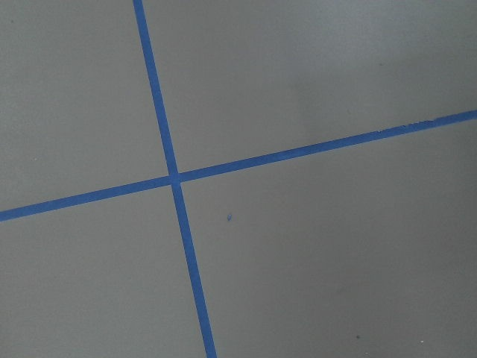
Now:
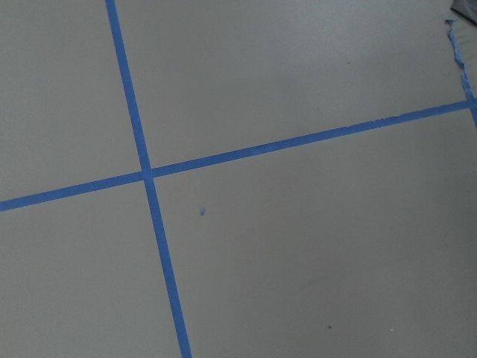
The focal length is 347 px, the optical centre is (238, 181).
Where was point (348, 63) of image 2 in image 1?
[380, 65]
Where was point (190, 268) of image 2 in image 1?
[216, 274]
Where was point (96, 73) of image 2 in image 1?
[124, 76]
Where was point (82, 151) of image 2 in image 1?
[110, 155]
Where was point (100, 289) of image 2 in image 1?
[127, 293]
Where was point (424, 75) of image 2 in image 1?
[460, 77]
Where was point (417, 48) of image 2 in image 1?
[453, 48]
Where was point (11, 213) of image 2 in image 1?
[41, 217]
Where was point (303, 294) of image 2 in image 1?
[331, 303]
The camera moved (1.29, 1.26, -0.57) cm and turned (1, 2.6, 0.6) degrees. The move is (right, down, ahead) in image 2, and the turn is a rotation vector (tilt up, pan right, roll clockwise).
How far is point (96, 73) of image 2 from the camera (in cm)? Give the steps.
Match in image 1: (124, 76)
Lens distortion: small
Without the rotation = (124, 76) rotated by (-1, -2.6, -0.6) degrees = (106, 82)
Parallax in x = 106 − 96 = 10 px
Pixels from centre = 106 − 238 = -132 px
Depth = (focal length × move right − pixels from centre × move ahead) ÷ parallax = (347 × 1.29 − (-132) × (-0.57)) ÷ 10 = (447.63 − 75.24) ÷ 10 = 372.39 ÷ 10 = 37.2 cm
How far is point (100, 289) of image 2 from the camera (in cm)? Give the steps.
Match in image 1: (127, 293)
Lens distortion: small
Without the rotation = (127, 293) rotated by (-1, -2.6, -0.6) degrees = (110, 303)
Parallax in y = 303 − 289 = 14 px
Pixels from centre = 303 − 181 = 122 px
Depth = (focal length × move down − pixels from centre × move ahead) ÷ parallax = (347 × 1.26 − 122 × (-0.57)) ÷ 14 = (437.22 − (-69.54)) ÷ 14 = 506.76 ÷ 14 = 36.2 cm
